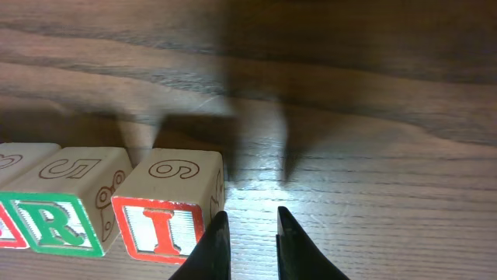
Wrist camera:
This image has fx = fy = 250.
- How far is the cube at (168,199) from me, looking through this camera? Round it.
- About 8 cm
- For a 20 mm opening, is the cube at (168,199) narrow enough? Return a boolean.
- False
